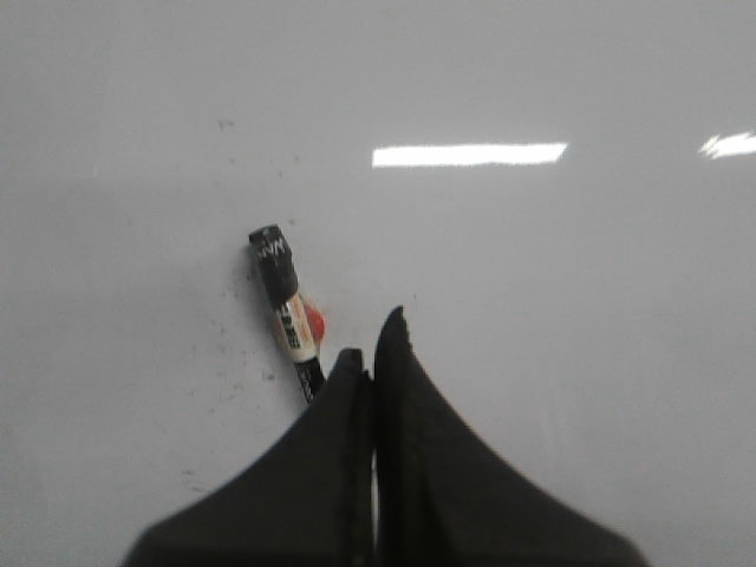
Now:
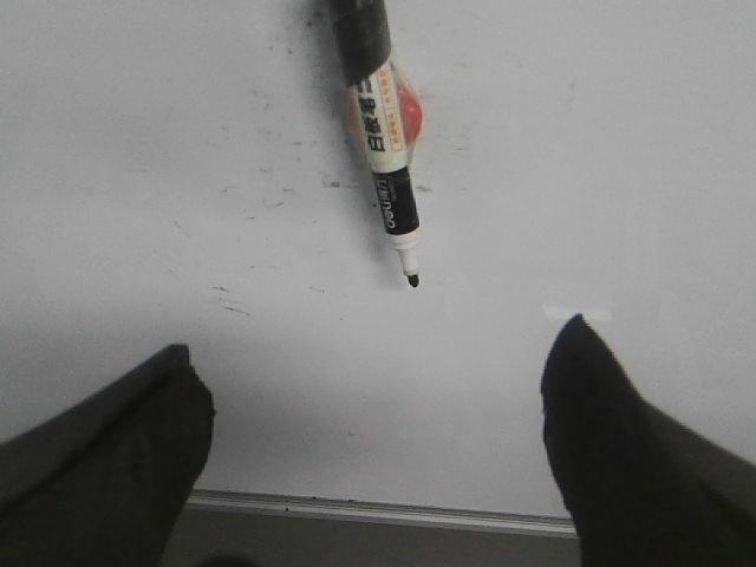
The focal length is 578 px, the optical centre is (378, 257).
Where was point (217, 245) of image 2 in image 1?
[186, 435]
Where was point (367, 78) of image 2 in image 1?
[285, 304]
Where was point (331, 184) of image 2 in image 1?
[268, 377]
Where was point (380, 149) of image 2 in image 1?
[297, 347]
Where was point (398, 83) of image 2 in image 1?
[305, 305]
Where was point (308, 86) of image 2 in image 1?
[249, 314]
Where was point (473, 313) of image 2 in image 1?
hidden
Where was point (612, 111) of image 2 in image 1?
[442, 309]
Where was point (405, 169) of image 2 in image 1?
[316, 358]
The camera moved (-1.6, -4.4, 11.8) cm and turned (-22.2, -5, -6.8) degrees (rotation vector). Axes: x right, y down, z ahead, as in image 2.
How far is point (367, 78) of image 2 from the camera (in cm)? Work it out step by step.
Match in image 1: (285, 304)
Lens distortion: small
Without the rotation = (285, 304) rotated by (22.2, 5, 6.8) degrees = (342, 66)
Disparity in x = 342 - 367 = -25 px
Pixels from centre = 342 - 378 = -36 px
Depth = (focal length * move right - pixels from centre * move ahead) / disparity = (578 * (-1.6) - (-36) * 11.8) / (-25) = (-924.8 - (-424.8)) / (-25) = -500 / (-25) = 20.0 cm
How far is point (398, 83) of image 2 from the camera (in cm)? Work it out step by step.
Match in image 1: (305, 305)
Lens distortion: small
Without the rotation = (305, 305) rotated by (22.2, 5, 6.8) degrees = (363, 70)
Disparity in x = 363 - 398 = -35 px
Pixels from centre = 363 - 378 = -15 px
Depth = (focal length * move right - pixels from centre * move ahead) / disparity = (578 * (-1.6) - (-15) * 11.8) / (-35) = (-924.8 - (-177)) / (-35) = -747.8 / (-35) = 21.4 cm
